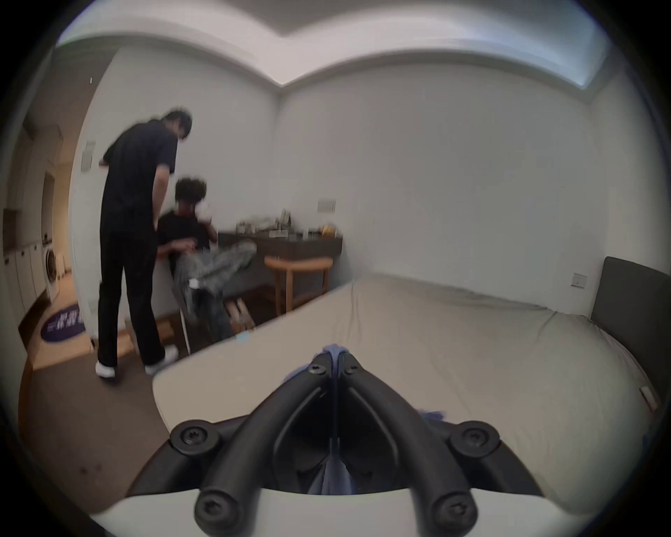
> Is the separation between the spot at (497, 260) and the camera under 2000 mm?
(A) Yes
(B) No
A
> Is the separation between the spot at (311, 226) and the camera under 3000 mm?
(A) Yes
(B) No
A
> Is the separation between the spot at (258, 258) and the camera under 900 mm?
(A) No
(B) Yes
A
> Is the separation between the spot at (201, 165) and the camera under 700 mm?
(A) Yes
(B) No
B
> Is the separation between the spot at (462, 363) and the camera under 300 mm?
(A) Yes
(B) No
B
